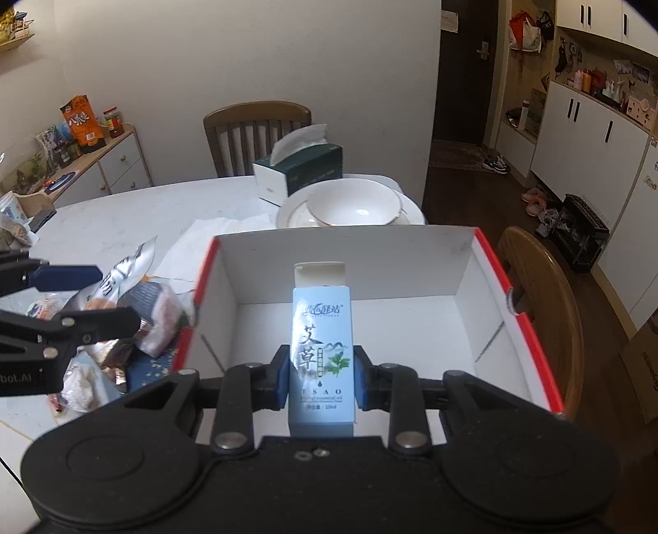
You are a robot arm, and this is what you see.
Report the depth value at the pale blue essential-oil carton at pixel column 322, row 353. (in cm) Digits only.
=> 12.9
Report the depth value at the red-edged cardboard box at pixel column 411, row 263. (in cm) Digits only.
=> 32.8
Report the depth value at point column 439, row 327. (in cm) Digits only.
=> 33.7
